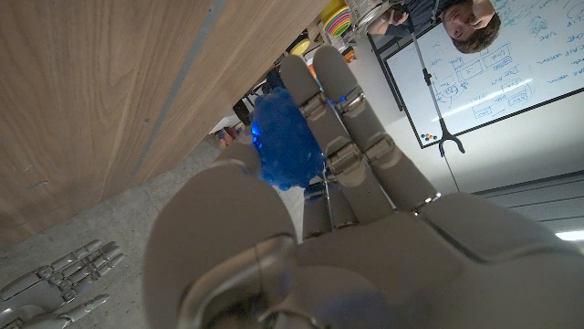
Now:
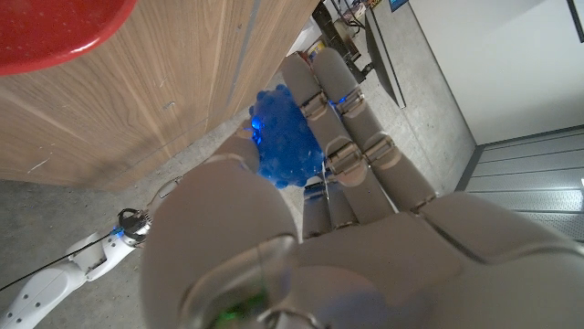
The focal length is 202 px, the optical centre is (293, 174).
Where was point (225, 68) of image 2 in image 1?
[130, 148]
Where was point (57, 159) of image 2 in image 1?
out of view
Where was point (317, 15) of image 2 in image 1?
[236, 110]
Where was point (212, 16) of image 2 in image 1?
[110, 115]
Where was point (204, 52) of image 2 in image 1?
[99, 139]
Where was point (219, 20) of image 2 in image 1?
[120, 117]
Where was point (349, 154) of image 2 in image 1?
moved
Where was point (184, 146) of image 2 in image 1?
[62, 219]
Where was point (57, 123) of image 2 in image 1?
out of view
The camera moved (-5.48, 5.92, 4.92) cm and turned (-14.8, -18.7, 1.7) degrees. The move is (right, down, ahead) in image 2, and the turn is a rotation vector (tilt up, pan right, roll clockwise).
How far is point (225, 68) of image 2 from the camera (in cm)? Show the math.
Same point in image 1: (130, 148)
Lens distortion: small, but non-square pixels can throw off triangulation
Depth by eye ≈ 50.8 cm
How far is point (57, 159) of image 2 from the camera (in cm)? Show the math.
Same point in image 1: out of view, so can't triangulate
Depth by eye ≈ 36.2 cm
